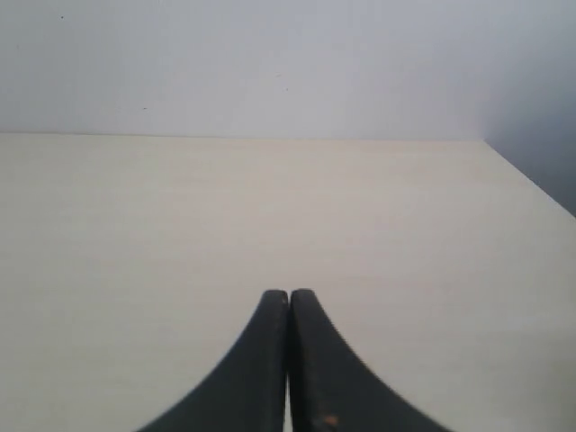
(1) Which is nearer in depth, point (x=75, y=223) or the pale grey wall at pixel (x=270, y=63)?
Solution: Point (x=75, y=223).
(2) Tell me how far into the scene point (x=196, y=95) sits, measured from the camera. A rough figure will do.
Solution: Approximately 659 mm.
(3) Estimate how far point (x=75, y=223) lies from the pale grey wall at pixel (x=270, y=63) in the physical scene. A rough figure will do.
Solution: Approximately 342 mm.
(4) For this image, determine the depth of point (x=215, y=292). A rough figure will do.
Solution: Approximately 396 mm.
